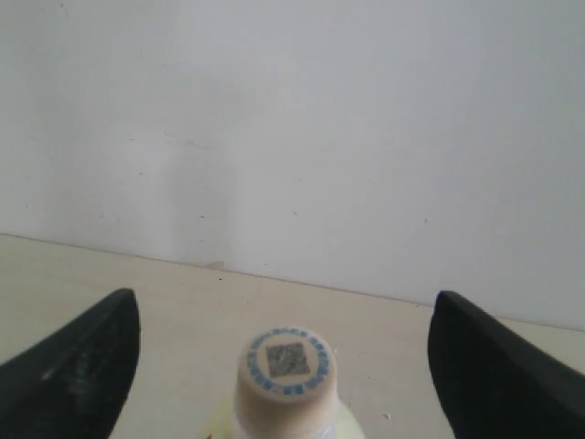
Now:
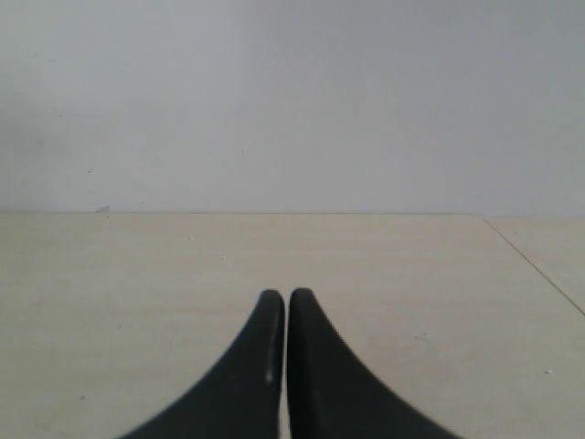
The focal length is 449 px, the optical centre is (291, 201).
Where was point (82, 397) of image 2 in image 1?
out of view
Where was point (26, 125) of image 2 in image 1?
[128, 152]
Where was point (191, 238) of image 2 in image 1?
[335, 352]
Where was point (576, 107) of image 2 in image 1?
out of view
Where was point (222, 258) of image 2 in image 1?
[387, 420]
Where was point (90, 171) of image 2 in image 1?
[204, 218]
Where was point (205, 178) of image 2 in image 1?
[359, 249]
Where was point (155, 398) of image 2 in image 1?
out of view
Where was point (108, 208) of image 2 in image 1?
[222, 264]
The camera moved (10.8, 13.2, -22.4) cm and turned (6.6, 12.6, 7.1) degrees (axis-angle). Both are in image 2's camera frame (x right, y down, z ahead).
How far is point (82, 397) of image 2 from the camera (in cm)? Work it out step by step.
Match in image 1: out of view, so can't triangulate
Depth ≈ 35.5 cm
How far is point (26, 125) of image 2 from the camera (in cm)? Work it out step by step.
Match in image 1: (128, 152)
Lens distortion: small
Corrected for the turn = (128, 152) rotated by (-6.6, -12.6, -7.1) degrees = (3, 231)
Parallax in y = 231 - 125 = 106 px
Pixels from centre = 231 - 201 = 30 px
Depth = (focal length × move down - pixels from centre × move ahead) / parallax = (449 × 13.2 - 30 × (-22.4)) / 106 = (5926.8 - (-672)) / 106 = 6598.8 / 106 = 62.3 cm
